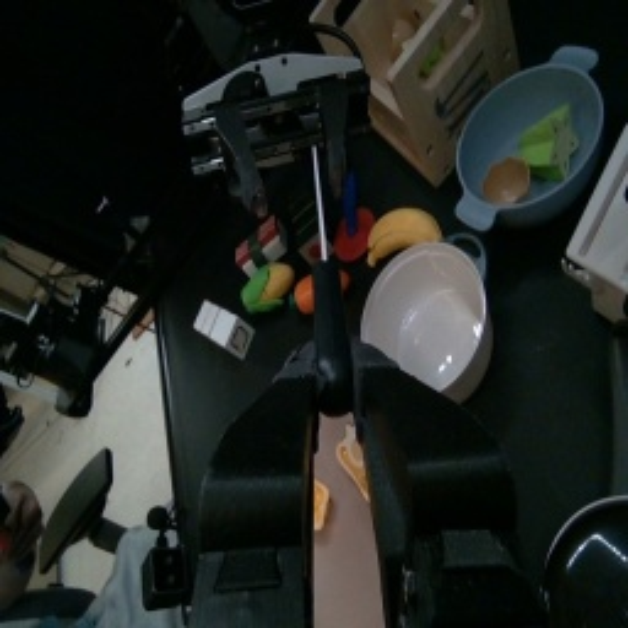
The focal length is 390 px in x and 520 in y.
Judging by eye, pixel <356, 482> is 38.6 centimetres from the camera.
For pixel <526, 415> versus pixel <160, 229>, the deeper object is pixel <160, 229>.
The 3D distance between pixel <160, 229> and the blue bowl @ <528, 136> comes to 73.0 centimetres.
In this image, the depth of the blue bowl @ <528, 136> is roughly 37.4 centimetres.
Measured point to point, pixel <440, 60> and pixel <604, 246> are 23.6 centimetres apart.
